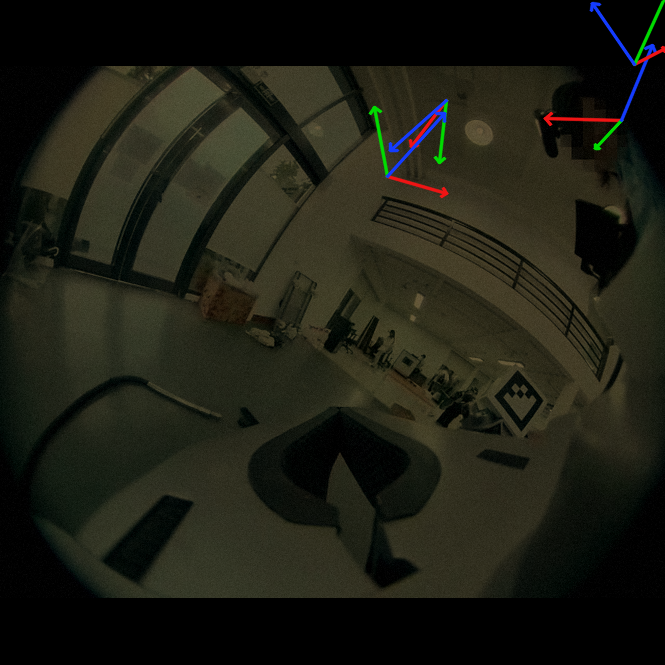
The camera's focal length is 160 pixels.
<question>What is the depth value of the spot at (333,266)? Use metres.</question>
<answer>3.30</answer>
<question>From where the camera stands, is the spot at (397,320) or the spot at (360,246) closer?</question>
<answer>spot at (360,246)</answer>
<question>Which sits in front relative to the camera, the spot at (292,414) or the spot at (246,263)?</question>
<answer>spot at (292,414)</answer>
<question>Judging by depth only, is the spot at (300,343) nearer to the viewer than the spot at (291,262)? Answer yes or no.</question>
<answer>No.</answer>
